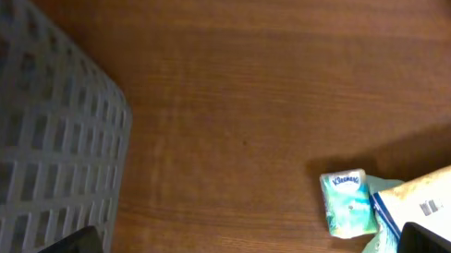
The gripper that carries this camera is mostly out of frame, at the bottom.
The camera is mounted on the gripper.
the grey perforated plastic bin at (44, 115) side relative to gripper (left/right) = left
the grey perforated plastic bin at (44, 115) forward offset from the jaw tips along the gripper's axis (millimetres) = 135
